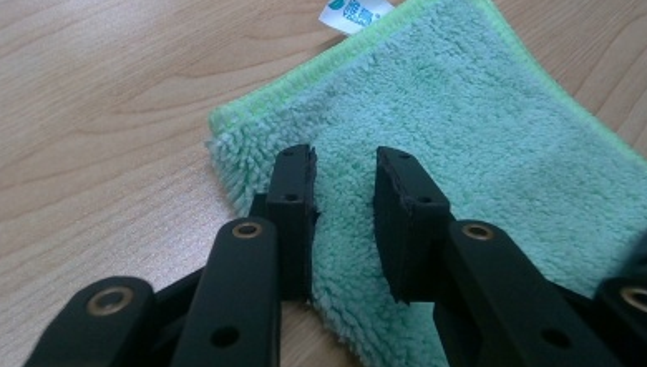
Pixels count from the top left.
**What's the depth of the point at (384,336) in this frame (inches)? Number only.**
3.5

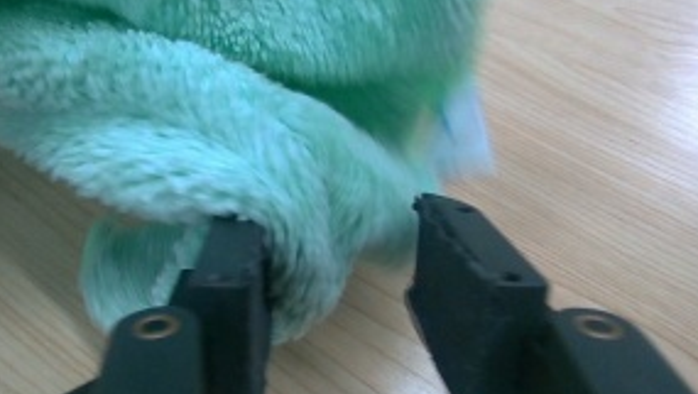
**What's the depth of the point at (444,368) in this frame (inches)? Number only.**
3.6

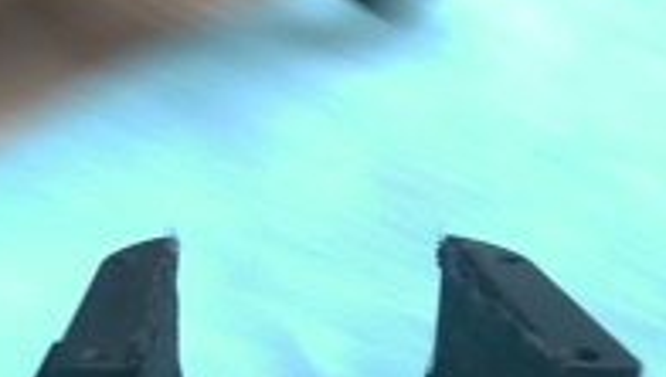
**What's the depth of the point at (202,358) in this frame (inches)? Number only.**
5.7

